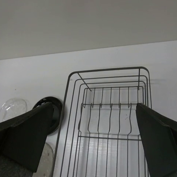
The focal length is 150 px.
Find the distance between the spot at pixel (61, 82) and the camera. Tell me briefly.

Roughly 61.4 cm.

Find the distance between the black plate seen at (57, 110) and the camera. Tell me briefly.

Roughly 56.4 cm.

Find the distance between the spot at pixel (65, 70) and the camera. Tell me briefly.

Roughly 63.1 cm.

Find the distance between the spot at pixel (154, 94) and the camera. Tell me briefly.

Roughly 46.1 cm.

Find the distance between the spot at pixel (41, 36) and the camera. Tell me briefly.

Roughly 60.1 cm.

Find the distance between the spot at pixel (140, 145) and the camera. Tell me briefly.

Roughly 41.7 cm.

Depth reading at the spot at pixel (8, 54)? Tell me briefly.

Maybe 76.6 cm.

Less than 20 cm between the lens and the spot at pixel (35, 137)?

yes

